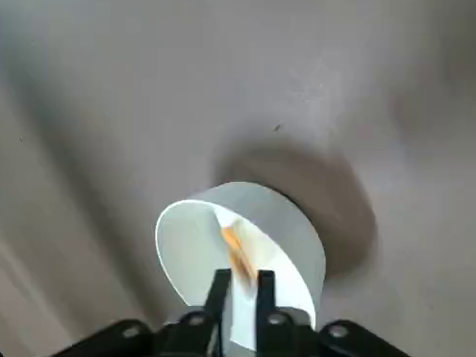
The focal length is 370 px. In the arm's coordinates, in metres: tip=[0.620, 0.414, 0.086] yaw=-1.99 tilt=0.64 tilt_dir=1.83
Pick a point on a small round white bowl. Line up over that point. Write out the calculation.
Small round white bowl: pixel (288, 223)
Spot straight below the gripper: (322, 190)
Offset right in the picture: about -0.011 m
Offset up in the picture: about -0.012 m
Picture right, in the arm's axes = (cos(yaw), sin(yaw)) = (cos(-1.99), sin(-1.99)) = (-0.407, -0.913)
Picture up, in the arm's axes = (-sin(yaw), cos(yaw)) = (0.913, -0.407)
Move = offset right * picture right + offset up * picture up = -0.011 * (-0.407, -0.913) + (-0.012) * (0.913, -0.407) = (-0.006, 0.015) m
Goal = tip + move = (0.620, 0.414) + (-0.006, 0.015) = (0.614, 0.429) m
Length of the move = sqrt((-0.006)^2 + 0.015^2) = 0.016 m
Already lined up (within 0.02 m)? 0.016 < 0.02, so yes
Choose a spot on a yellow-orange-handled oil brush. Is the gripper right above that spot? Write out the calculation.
Yellow-orange-handled oil brush: pixel (237, 250)
Spot straight below the gripper: (322, 190)
Offset right in the picture: about -0.053 m
Offset up in the picture: about -0.056 m
Picture right, in the arm's axes = (cos(yaw), sin(yaw)) = (cos(-1.99), sin(-1.99)) = (-0.407, -0.913)
Picture up, in the arm's axes = (-sin(yaw), cos(yaw)) = (0.913, -0.407)
Move = offset right * picture right + offset up * picture up = -0.053 * (-0.407, -0.913) + (-0.056) * (0.913, -0.407) = (-0.030, 0.071) m
Goal = tip + move = (0.620, 0.414) + (-0.030, 0.071) = (0.590, 0.485) m
Length of the move = sqrt((-0.030)^2 + 0.071^2) = 0.077 m
Lined up (within 0.02 m)? 0.077 >= 0.02, so no
